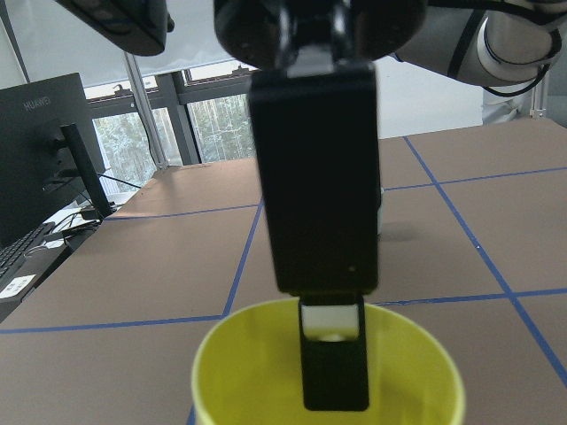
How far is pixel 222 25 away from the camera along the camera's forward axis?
0.450 feet

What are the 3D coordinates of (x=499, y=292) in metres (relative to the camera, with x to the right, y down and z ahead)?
(0.297, 0.108, 0.566)

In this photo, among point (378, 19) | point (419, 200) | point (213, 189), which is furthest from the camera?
point (213, 189)

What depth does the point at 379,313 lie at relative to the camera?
20.7 cm

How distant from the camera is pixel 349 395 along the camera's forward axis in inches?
5.64

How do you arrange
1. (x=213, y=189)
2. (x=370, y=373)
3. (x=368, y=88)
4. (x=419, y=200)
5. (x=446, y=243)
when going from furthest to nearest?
(x=213, y=189) > (x=419, y=200) > (x=446, y=243) > (x=370, y=373) > (x=368, y=88)

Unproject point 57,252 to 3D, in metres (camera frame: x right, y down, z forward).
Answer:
(-0.556, 0.095, 1.008)

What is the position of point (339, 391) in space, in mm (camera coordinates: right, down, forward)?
(20, 62, 144)

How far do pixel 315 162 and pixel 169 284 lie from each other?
0.671 m

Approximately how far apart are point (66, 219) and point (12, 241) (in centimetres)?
43.4

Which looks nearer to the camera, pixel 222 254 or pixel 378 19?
pixel 378 19

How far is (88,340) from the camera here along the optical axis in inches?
24.22

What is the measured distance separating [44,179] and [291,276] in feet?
3.601

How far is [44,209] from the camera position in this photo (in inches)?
40.27

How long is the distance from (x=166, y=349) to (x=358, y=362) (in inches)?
19.13

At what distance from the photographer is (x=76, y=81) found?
47.89 inches

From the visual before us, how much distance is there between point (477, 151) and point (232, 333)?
3.368 ft

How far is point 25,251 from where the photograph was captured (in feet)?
3.741

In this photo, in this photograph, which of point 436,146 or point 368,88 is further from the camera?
point 436,146

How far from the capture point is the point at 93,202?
1130 millimetres

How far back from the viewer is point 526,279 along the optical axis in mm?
582

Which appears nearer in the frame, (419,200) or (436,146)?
(419,200)

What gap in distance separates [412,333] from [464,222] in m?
0.617
